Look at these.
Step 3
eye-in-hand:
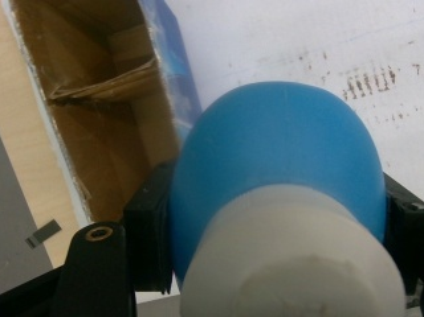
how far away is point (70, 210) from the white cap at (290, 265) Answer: Straight-line distance, the white cap at (290, 265) to point (70, 210): 18.8 in.
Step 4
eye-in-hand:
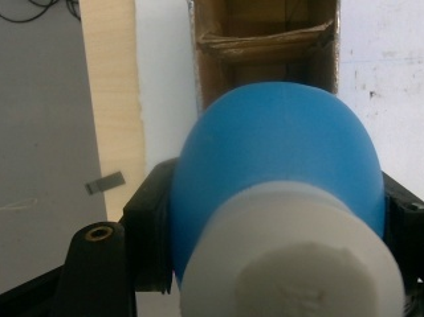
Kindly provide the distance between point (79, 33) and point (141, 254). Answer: The straight-line distance between point (79, 33) and point (141, 254) is 47.8 in.
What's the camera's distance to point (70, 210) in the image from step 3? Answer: The depth at point (70, 210) in the image from step 3 is 18.1 in.
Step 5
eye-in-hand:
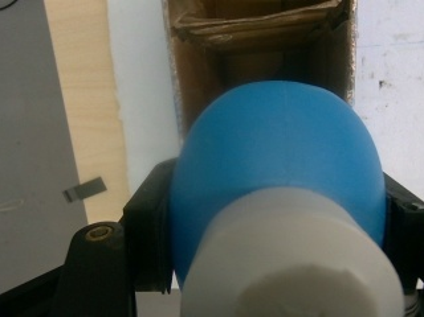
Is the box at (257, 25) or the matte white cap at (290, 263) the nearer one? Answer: Looking at the box at (257, 25) and the matte white cap at (290, 263), what sits nearer the lens is the matte white cap.
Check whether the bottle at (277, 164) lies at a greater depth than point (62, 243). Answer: Nope.
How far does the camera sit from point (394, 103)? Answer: Relative to the camera, point (394, 103) sits at a depth of 11.8 in.
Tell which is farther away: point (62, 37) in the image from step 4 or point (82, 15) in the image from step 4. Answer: Comparing point (62, 37) in the image from step 4 with point (82, 15) in the image from step 4, the object at greater depth is point (62, 37) in the image from step 4.
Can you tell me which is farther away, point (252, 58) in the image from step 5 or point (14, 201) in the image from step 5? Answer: Of point (252, 58) in the image from step 5 and point (14, 201) in the image from step 5, the more distant from the viewpoint is point (14, 201) in the image from step 5.
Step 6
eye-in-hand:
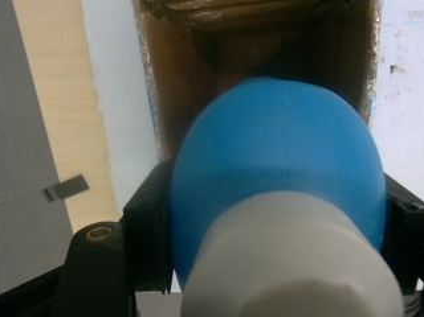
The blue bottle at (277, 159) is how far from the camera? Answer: The blue bottle at (277, 159) appears at a camera distance of 2.8 in.
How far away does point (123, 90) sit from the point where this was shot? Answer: From where the picture was taken, point (123, 90) is about 12.5 in away.
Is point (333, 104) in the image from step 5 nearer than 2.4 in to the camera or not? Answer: Nope.
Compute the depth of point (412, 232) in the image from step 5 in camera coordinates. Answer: The estimated depth of point (412, 232) in the image from step 5 from the camera is 2.8 in.
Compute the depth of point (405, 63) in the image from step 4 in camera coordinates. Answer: Point (405, 63) in the image from step 4 has a depth from the camera of 13.0 in.
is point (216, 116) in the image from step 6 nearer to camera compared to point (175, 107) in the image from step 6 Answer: Yep.
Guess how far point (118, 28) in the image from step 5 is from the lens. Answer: From where the picture was taken, point (118, 28) in the image from step 5 is about 13.5 in away.
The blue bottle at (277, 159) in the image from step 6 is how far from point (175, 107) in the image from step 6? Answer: The 3D distance between point (175, 107) in the image from step 6 and the blue bottle at (277, 159) in the image from step 6 comes to 4.1 in.
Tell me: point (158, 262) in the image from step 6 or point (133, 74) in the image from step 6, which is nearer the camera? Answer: Of point (158, 262) in the image from step 6 and point (133, 74) in the image from step 6, the shallower in depth is point (158, 262) in the image from step 6.
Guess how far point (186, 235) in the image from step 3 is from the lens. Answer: Looking through the camera, point (186, 235) in the image from step 3 is about 3.1 in away.
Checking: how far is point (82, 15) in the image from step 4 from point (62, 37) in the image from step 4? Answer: The 3D distance between point (82, 15) in the image from step 4 and point (62, 37) in the image from step 4 comes to 32.2 in.
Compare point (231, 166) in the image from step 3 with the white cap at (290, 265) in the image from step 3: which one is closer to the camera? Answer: In the depth comparison of point (231, 166) in the image from step 3 and the white cap at (290, 265) in the image from step 3, the closer one is the white cap at (290, 265) in the image from step 3.
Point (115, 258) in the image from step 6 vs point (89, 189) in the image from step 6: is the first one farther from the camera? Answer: Nope.
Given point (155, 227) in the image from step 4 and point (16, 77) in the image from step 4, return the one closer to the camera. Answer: Comparing how far point (155, 227) in the image from step 4 and point (16, 77) in the image from step 4 are from the camera, the nearer is point (155, 227) in the image from step 4.
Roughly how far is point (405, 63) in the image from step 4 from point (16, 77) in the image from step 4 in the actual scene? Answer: The estimated distance from point (16, 77) in the image from step 4 to point (405, 63) in the image from step 4 is 51.6 in.
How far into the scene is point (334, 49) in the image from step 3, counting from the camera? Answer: The range from the camera to point (334, 49) in the image from step 3 is 14.5 in.
